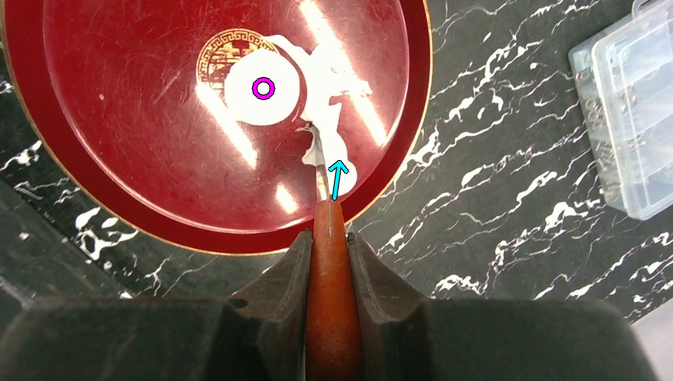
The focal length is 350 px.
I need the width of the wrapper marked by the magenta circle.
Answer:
Roughly 0.062 m
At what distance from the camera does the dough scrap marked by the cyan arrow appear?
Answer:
Roughly 0.306 m
